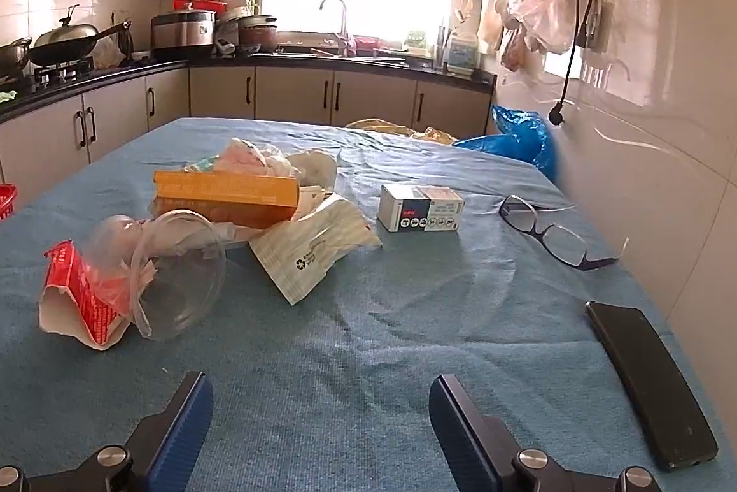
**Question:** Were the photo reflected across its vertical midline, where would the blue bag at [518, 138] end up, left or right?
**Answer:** left

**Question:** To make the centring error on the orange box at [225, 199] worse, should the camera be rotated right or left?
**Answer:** right

